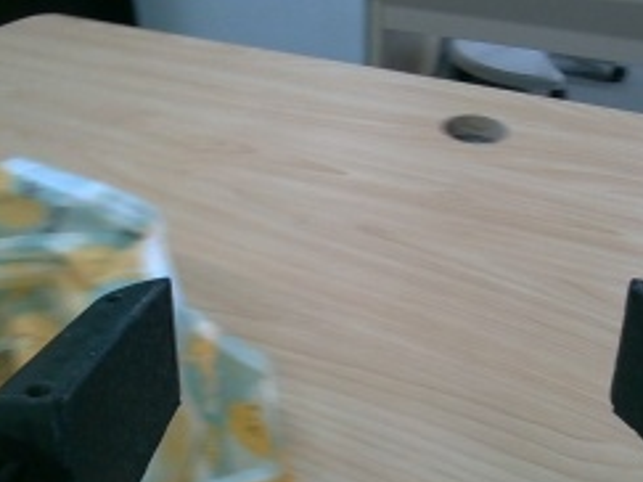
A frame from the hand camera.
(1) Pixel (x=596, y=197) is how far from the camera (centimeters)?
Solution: Its depth is about 36.2 cm.
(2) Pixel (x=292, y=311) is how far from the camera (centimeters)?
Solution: Its depth is about 28.7 cm.
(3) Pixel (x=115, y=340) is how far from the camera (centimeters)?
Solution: Its depth is about 7.7 cm.
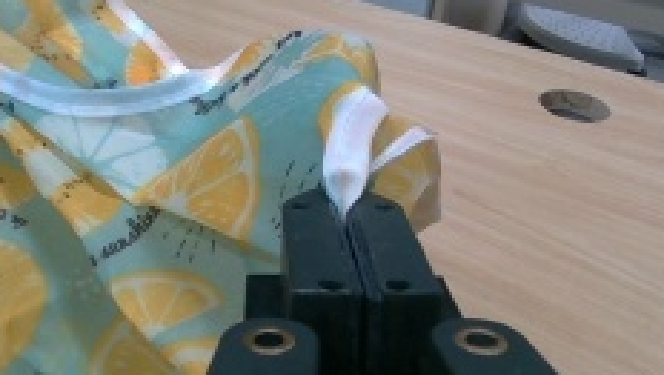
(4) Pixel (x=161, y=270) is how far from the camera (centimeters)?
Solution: Its depth is about 16.1 cm.
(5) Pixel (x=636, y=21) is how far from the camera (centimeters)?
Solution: Its depth is about 138.0 cm.
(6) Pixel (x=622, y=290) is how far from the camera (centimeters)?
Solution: Its depth is about 31.1 cm.
